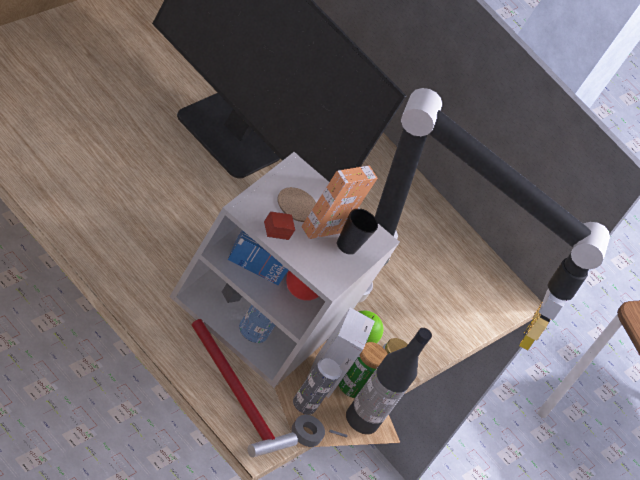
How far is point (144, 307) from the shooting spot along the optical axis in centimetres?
471.8

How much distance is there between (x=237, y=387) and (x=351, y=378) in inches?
10.24

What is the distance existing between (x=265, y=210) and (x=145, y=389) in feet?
3.568

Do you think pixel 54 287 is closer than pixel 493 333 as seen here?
No

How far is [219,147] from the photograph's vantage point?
5.119 m

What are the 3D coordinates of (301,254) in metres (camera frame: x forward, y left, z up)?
(4.582, 0.037, -0.029)

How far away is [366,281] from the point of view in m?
4.738

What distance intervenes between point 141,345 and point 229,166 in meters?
0.608

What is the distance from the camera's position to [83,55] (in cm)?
514.1

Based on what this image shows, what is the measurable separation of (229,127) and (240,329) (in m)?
0.600

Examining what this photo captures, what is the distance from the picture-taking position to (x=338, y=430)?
4.725 metres

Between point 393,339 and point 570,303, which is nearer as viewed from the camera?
point 393,339

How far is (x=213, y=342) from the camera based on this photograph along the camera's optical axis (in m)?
4.701

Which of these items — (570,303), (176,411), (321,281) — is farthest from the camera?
(570,303)

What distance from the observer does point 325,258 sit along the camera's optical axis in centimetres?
460.4

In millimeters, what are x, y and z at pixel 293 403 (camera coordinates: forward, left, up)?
(4713, 55, -339)

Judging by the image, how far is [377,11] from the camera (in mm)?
5304
